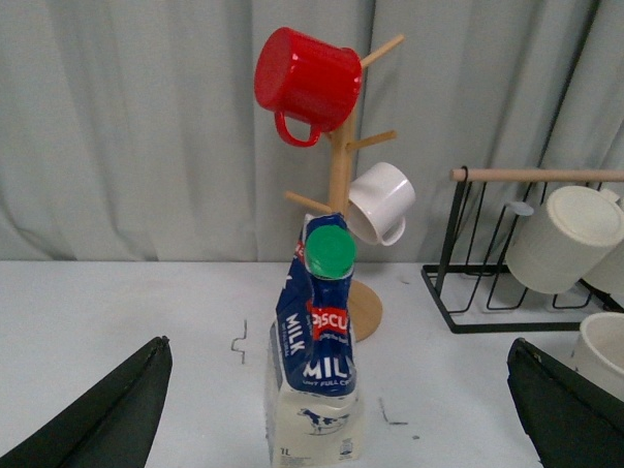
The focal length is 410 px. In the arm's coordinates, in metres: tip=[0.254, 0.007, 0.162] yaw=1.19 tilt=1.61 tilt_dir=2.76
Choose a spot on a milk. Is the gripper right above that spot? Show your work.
Milk: pixel (314, 362)
Going straight down, the gripper lands: below the picture
Gap right in the picture ≈ 0.008 m
Gap up in the picture ≈ 0.117 m
Picture right, in the arm's axes = (cos(yaw), sin(yaw)) = (cos(1.19), sin(1.19)) = (0.372, 0.928)
Picture up, in the arm's axes = (-sin(yaw), cos(yaw)) = (-0.928, 0.372)
Move = gap right × picture right + gap up × picture up = 0.008 × (0.372, 0.928) + 0.117 × (-0.928, 0.372) = (-0.106, 0.051) m
Target = tip + move = (0.254, 0.007) + (-0.106, 0.051) = (0.148, 0.058) m
Length of the move = √((-0.106)² + 0.051²) = 0.118 m
Lined up (within 0.02 m)? 0.118 ≥ 0.02, so no
